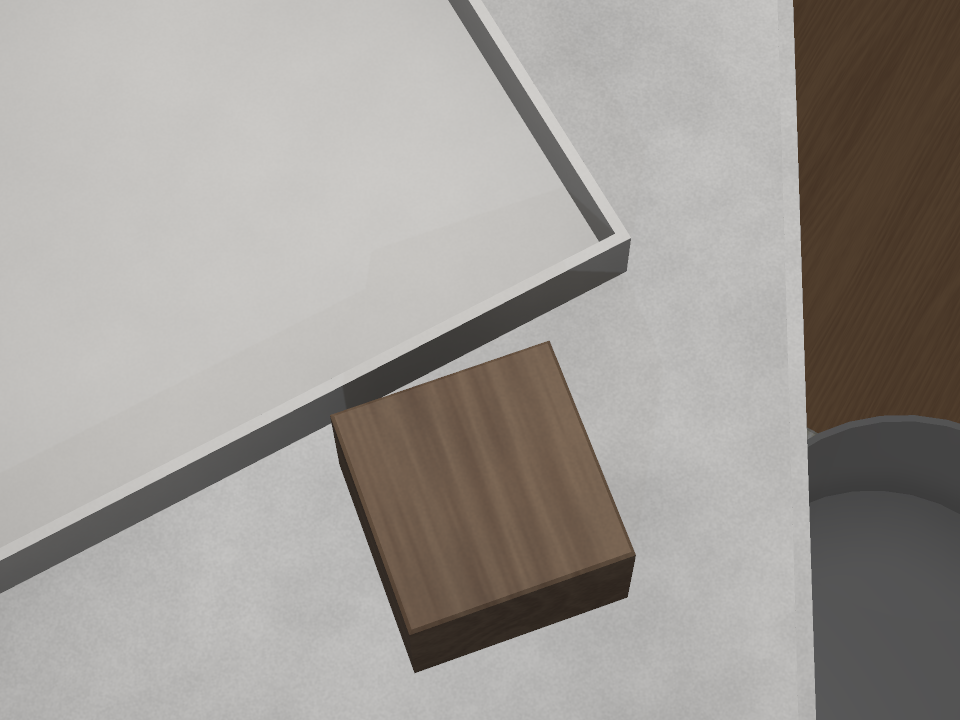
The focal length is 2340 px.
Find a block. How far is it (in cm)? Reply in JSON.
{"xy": [483, 505], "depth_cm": 51.2}
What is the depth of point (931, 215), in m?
1.846
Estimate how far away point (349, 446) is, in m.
0.517
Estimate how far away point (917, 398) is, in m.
1.791
